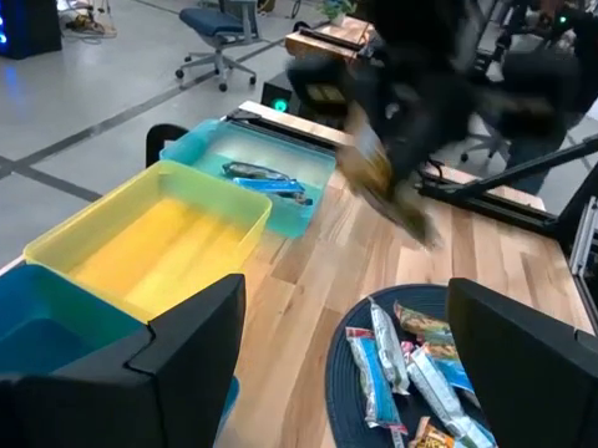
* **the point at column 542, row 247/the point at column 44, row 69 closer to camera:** point at column 542, row 247
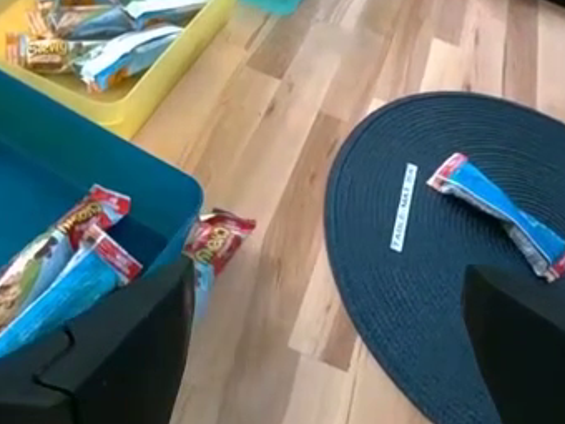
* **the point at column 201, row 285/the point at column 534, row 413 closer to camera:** point at column 534, row 413
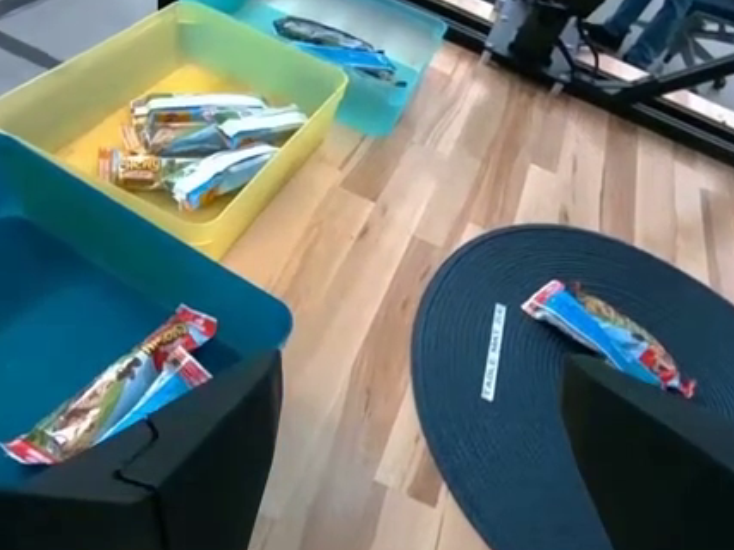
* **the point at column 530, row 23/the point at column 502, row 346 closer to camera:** point at column 502, row 346
